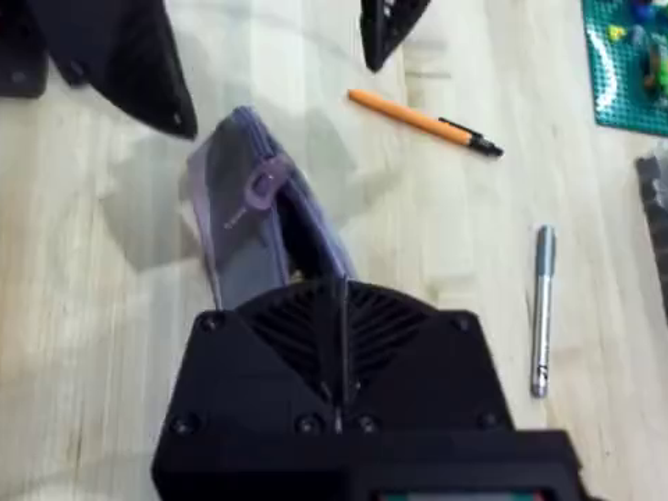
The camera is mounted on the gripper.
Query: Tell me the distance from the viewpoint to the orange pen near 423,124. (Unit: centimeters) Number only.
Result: 44.1
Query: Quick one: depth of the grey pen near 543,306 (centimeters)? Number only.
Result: 42.2
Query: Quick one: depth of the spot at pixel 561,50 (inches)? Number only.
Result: 20.1
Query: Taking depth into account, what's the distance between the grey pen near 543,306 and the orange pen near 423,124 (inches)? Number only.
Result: 7.2
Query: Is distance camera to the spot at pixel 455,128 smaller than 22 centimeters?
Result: nope
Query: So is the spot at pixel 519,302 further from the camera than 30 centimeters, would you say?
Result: yep
